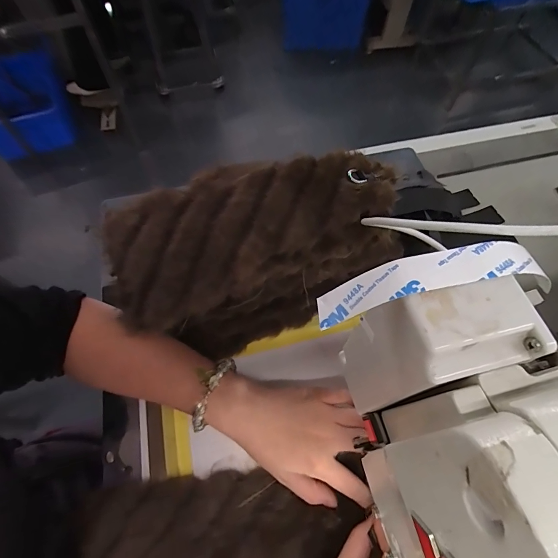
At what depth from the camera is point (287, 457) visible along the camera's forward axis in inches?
10.74

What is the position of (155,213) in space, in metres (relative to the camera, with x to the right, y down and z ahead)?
(-0.111, -0.059, 0.299)

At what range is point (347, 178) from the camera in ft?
1.087

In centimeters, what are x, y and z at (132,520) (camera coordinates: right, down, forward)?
(-12.3, 20.2, 28.3)

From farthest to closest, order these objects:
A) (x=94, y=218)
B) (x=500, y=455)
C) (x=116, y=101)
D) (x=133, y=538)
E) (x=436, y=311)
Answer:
(x=116, y=101) > (x=94, y=218) > (x=133, y=538) > (x=436, y=311) > (x=500, y=455)

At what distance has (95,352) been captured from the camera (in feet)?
0.939

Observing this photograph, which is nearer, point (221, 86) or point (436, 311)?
point (436, 311)

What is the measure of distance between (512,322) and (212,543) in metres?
0.291

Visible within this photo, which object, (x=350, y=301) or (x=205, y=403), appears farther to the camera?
(x=205, y=403)

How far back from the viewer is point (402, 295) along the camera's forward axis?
126mm

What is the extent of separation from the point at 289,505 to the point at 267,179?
0.292 meters

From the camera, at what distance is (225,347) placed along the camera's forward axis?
0.346 metres

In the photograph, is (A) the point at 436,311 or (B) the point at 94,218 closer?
(A) the point at 436,311

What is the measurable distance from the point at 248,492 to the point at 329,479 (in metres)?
0.074

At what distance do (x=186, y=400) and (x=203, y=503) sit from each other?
8.7cm

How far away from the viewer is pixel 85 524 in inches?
11.35

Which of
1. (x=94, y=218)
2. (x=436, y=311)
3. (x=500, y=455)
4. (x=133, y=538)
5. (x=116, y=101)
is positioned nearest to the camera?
(x=500, y=455)

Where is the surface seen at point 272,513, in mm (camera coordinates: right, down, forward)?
(-6, 200, 288)

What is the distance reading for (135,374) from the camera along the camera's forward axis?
296mm

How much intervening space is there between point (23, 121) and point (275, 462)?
1.820 m

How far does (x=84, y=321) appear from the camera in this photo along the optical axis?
11.98 inches

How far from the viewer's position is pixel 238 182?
31.9 cm

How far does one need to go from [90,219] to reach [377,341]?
63.28 inches
